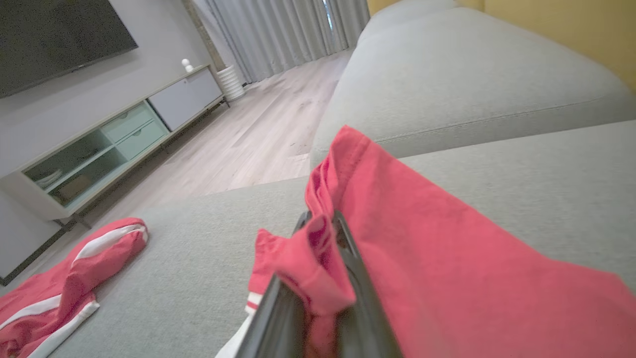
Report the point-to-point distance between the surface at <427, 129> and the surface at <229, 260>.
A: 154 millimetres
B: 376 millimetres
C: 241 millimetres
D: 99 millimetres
B
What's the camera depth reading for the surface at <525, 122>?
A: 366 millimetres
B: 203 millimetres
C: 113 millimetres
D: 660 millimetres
A
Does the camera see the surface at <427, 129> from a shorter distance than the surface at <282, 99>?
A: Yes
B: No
A
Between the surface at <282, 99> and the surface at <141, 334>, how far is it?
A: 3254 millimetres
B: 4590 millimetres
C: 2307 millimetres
C
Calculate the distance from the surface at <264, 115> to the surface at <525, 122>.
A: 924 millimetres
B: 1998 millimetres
B
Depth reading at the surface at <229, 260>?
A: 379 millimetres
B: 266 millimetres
B
